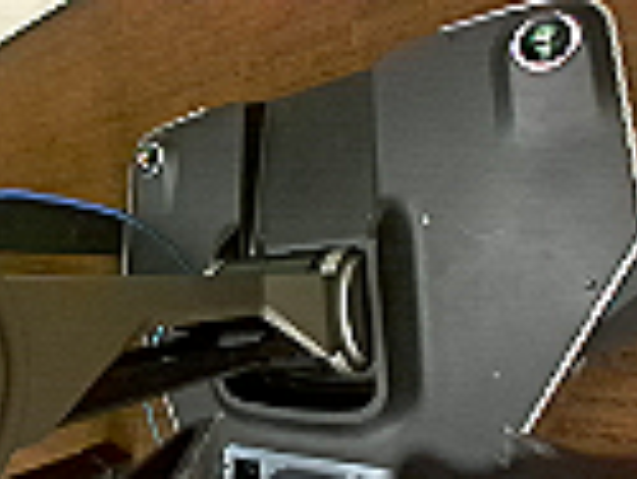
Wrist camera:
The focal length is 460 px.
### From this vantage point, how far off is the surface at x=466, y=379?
43.4 cm.

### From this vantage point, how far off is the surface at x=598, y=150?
41.9 cm.

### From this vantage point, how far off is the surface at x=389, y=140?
50.7 cm.

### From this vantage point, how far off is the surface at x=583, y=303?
40.5 cm.

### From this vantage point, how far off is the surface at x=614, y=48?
42.5 cm.

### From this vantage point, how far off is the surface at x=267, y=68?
90.4 cm.

